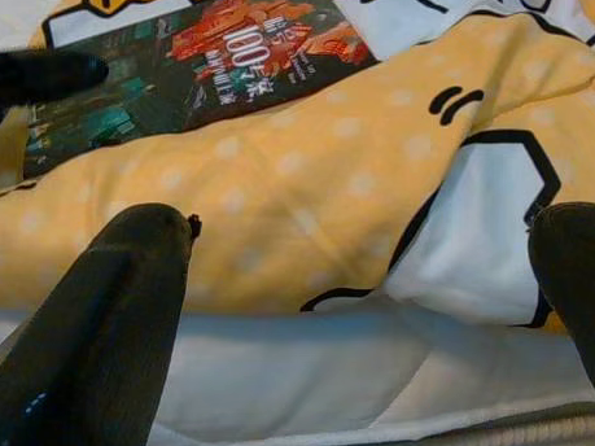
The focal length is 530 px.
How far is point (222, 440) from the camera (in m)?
0.247
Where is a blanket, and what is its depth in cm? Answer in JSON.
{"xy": [576, 21], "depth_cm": 28.9}
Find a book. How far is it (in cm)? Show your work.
Location: (232, 56)
Edge pixels: (31, 114), (347, 21)
Apparent size = √((347 - 31)² + (114 - 21)²) = 329 px
Real size ≈ 19.3 cm
Depth = focal length · real size / apparent size = 530 · 19.3 / 329 = 31.1 cm
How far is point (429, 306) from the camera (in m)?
0.209
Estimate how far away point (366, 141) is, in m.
0.211
